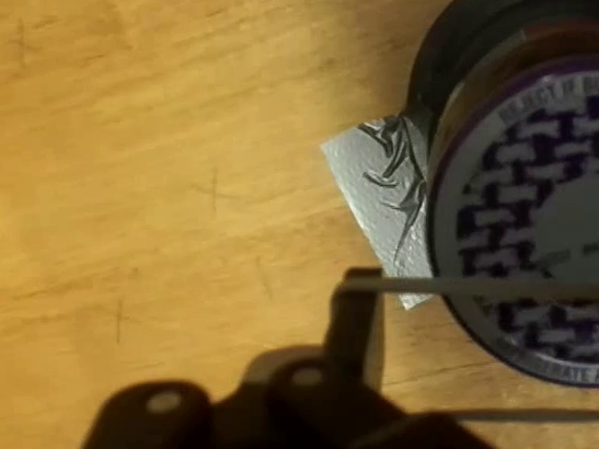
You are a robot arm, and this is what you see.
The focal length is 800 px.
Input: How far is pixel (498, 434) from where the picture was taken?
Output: 31.5 cm
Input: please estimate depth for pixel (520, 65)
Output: 15.1 cm
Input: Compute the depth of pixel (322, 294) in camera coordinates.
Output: 31.2 cm
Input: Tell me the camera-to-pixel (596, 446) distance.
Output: 30.5 cm
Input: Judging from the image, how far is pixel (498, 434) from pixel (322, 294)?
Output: 9.0 cm
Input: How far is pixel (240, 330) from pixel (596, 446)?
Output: 14.7 cm
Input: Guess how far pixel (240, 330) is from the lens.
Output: 32.6 cm
